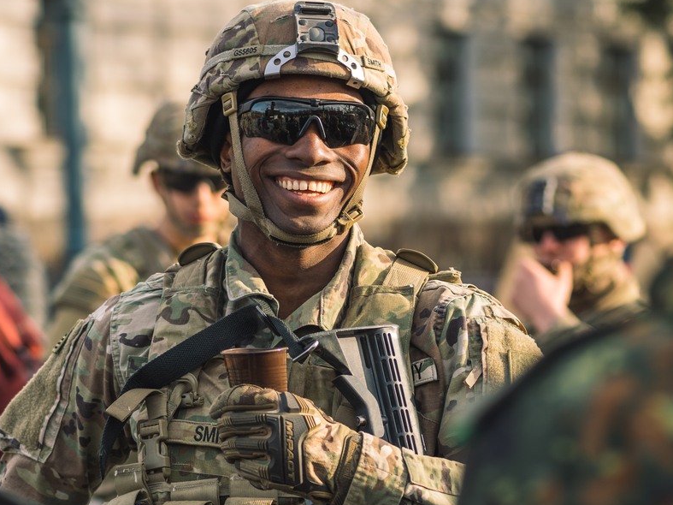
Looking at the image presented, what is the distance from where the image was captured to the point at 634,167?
69.6ft

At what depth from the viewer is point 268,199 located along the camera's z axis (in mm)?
3360

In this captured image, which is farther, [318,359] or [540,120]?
[540,120]

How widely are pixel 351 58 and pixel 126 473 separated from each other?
3.71ft

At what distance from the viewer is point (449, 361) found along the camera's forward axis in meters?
3.09

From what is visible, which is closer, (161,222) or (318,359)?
(318,359)

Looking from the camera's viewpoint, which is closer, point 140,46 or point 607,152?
point 140,46

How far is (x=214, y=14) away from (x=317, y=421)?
13.7 m

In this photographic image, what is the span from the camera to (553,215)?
20.7ft

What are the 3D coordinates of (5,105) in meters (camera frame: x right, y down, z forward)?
(-3.45, -1.53, 14.14)

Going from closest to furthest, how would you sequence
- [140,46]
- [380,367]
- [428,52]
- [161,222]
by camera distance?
[380,367]
[161,222]
[140,46]
[428,52]

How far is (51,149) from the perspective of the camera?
1444 centimetres

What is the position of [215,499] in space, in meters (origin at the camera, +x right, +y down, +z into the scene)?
(-0.27, 0.56, 3.07)

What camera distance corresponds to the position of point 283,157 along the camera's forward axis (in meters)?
3.34

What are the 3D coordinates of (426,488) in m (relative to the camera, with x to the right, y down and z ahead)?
(0.19, 0.50, 2.88)

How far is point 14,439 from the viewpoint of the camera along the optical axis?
332 cm

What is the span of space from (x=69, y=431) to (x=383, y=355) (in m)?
0.80

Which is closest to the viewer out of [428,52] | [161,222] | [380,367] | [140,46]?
[380,367]

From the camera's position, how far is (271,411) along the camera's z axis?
9.21 feet

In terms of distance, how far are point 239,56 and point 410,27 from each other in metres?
15.2

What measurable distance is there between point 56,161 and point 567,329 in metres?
9.83

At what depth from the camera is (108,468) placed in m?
3.28

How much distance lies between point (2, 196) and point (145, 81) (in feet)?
7.38
